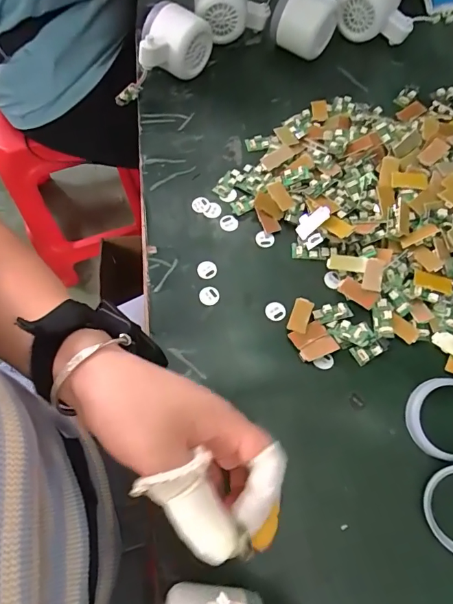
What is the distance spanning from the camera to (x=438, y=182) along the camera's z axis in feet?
1.268

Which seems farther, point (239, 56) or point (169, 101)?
point (239, 56)

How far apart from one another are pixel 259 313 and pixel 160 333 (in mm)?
85

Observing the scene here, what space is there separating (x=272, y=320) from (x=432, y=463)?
0.512 ft

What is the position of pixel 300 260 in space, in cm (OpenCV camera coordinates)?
(6.6, -3.7, 38.2)

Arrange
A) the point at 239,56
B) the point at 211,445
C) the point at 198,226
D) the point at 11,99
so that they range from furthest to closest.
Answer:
the point at 11,99 > the point at 239,56 > the point at 198,226 > the point at 211,445

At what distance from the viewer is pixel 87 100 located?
0.659m

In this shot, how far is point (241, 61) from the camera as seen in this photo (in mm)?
495

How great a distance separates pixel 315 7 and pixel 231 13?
0.089 meters

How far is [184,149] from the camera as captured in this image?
426mm

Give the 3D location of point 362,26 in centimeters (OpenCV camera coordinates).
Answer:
(15.5, -31.5, 48.7)

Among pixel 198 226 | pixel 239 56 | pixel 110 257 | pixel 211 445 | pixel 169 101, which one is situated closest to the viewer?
pixel 211 445

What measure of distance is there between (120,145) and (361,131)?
0.462 metres

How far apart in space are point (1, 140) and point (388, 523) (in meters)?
0.842

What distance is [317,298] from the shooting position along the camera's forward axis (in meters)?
0.366

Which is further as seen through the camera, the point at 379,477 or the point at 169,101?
the point at 169,101

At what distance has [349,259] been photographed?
14.81 inches

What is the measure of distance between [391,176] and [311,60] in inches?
7.86

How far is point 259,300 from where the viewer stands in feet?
1.194

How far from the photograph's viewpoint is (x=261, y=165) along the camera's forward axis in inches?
16.10

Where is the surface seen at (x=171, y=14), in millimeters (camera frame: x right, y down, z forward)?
(-56, -292, 424)

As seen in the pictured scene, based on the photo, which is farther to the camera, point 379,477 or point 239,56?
point 239,56

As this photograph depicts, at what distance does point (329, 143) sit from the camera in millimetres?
409
